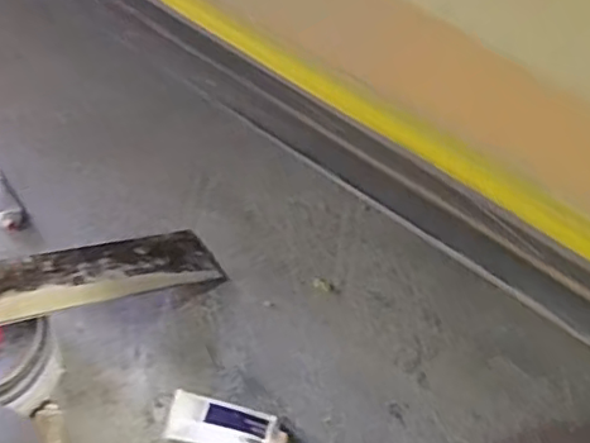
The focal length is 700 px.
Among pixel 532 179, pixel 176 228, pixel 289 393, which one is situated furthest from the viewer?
pixel 176 228

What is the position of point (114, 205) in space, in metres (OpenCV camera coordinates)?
(-0.241, -0.021, 0.927)

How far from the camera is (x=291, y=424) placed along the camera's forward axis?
2.676 ft

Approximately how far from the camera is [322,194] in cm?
97.0

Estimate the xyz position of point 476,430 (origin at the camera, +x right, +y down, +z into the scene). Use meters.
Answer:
(0.215, 0.247, 0.845)

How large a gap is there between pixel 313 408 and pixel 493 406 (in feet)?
0.713

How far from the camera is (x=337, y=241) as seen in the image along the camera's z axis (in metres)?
0.945

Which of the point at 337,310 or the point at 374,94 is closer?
the point at 374,94

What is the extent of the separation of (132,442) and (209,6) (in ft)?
1.713

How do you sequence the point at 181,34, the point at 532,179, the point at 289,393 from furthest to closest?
the point at 289,393 → the point at 181,34 → the point at 532,179

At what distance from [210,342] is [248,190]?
22.1cm

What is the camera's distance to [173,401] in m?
0.808

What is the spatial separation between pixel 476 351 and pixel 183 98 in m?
0.523

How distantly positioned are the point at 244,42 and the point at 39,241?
0.537m

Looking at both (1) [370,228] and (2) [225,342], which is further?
(1) [370,228]

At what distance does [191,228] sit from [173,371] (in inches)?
7.59

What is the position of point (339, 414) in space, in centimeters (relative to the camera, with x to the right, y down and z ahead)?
(5.1, 22.6, 83.4)

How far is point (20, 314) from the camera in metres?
0.737

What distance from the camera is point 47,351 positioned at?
0.758 meters

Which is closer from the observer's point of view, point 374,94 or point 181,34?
point 374,94

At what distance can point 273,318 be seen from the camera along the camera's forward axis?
878 millimetres

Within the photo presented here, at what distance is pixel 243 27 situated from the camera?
1.503ft

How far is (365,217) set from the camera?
0.965 m
